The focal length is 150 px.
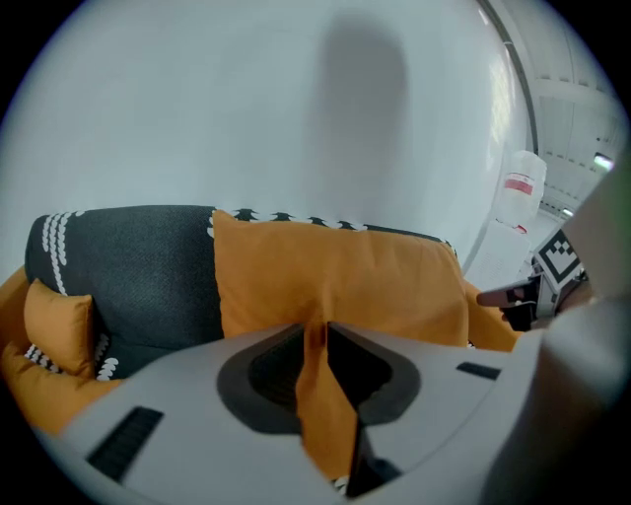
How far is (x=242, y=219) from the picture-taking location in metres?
0.21

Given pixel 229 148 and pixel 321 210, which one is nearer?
pixel 229 148

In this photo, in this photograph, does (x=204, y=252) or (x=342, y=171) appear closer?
(x=204, y=252)

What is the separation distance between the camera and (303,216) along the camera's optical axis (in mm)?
264

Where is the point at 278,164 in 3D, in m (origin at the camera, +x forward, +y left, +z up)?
(0.213, 0.059, 0.139)

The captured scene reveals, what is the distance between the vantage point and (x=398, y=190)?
299mm

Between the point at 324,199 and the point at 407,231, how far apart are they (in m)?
0.25

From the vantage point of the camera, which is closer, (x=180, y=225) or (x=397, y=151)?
(x=180, y=225)

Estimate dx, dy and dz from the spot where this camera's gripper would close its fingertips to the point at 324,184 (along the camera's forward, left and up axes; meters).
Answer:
(0.140, -0.008, 0.172)

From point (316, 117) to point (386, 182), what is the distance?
188 mm

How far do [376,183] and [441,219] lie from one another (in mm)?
306

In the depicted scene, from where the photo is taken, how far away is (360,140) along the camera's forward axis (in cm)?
22.8

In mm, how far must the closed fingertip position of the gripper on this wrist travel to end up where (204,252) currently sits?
192

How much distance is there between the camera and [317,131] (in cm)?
20.4

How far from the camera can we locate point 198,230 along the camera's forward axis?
18.5 centimetres

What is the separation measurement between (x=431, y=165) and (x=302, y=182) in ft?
1.11

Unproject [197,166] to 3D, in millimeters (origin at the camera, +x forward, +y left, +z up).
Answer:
(174, 181, 132)

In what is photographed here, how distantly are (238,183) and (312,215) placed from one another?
0.448ft

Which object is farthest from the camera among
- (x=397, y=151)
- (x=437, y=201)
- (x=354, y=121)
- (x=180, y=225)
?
(x=437, y=201)

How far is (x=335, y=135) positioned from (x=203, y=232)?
10.31 inches

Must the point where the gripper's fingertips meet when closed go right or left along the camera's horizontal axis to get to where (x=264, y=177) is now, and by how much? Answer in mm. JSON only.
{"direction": "left", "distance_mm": 89}

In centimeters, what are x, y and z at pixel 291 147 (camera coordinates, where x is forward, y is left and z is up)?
(20.6, 3.9, 16.6)

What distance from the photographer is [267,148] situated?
19.7 centimetres

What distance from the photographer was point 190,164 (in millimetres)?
169

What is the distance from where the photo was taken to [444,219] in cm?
39.6

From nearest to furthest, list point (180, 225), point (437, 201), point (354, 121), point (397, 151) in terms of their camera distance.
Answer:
point (180, 225)
point (354, 121)
point (397, 151)
point (437, 201)
